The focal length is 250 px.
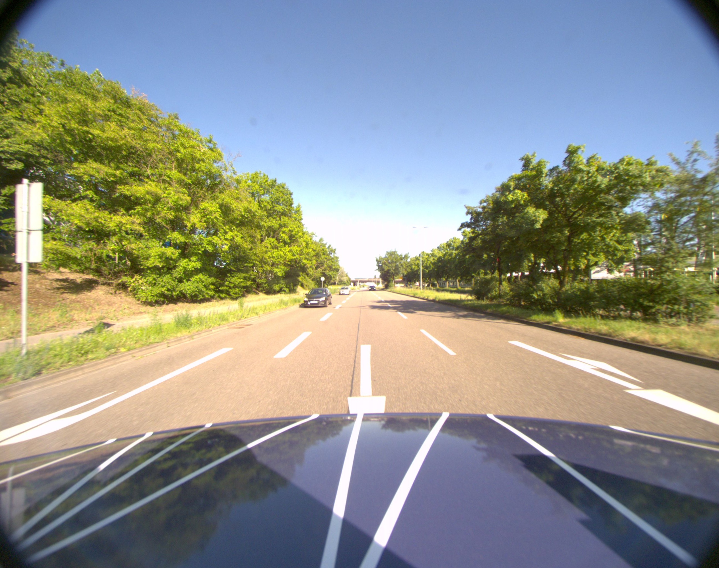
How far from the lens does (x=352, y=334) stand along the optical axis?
8608mm

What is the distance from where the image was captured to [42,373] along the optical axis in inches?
177

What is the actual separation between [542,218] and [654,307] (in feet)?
12.3

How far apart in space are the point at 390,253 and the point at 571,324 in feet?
188

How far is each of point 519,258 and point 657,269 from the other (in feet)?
22.3

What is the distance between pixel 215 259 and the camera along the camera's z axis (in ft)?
59.2

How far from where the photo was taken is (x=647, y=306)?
689 centimetres

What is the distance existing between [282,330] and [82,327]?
673 centimetres

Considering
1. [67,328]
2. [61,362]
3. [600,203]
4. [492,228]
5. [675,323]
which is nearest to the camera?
[61,362]

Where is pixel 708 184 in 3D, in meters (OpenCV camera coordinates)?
(8.24, -2.43, 5.99)

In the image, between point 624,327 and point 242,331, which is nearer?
point 624,327

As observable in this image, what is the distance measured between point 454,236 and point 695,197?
7027 cm

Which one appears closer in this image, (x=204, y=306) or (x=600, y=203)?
(x=600, y=203)

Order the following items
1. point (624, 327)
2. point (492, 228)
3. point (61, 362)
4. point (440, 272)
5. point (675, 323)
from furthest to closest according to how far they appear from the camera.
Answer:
point (440, 272), point (492, 228), point (675, 323), point (624, 327), point (61, 362)

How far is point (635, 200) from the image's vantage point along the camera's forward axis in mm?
7524

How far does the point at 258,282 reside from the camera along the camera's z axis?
29.3m

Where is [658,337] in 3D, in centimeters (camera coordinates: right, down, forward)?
(640, 109, 542)

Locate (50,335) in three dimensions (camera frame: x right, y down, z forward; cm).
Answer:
(-952, 148, 775)

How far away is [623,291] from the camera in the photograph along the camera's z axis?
7952 mm

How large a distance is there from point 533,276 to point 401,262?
51.4 meters

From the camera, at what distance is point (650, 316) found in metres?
7.43

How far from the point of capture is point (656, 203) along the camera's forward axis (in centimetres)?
680

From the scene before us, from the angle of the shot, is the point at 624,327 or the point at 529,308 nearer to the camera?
the point at 624,327
